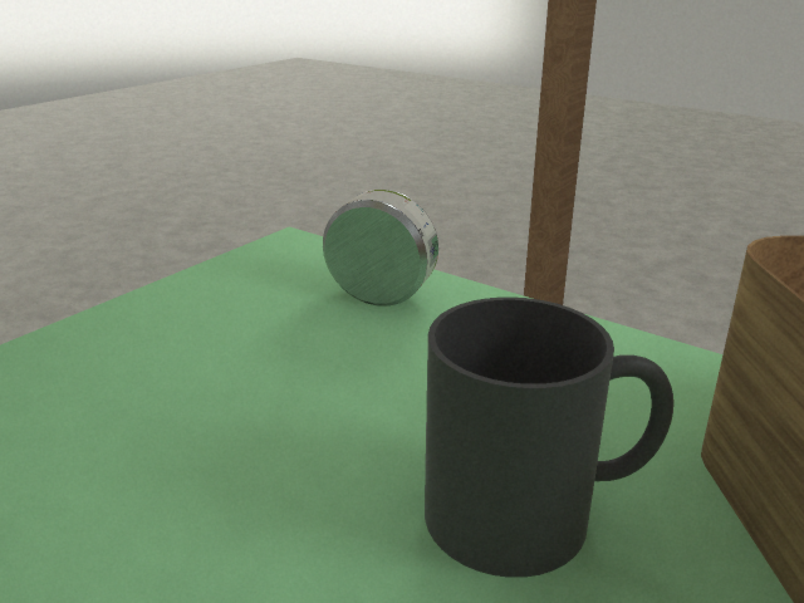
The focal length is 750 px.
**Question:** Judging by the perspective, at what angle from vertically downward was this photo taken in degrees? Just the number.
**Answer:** 63

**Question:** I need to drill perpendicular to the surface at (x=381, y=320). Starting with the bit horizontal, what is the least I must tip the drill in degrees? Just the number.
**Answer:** 90

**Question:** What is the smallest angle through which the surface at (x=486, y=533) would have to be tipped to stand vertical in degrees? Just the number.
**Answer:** 0

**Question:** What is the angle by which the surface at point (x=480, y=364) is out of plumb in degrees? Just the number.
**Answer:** 0

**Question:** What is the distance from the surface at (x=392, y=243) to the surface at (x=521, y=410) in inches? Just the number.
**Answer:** 10.6

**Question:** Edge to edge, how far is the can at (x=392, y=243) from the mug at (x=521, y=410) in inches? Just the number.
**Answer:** 6.9

